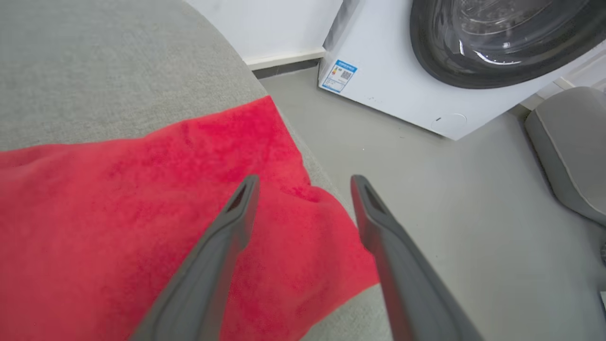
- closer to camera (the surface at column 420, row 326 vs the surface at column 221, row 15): surface at column 420, row 326
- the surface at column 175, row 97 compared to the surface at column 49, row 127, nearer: surface at column 49, row 127
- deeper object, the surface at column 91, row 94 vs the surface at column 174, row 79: surface at column 174, row 79
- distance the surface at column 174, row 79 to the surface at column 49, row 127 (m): 0.091
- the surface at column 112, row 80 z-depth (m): 0.171
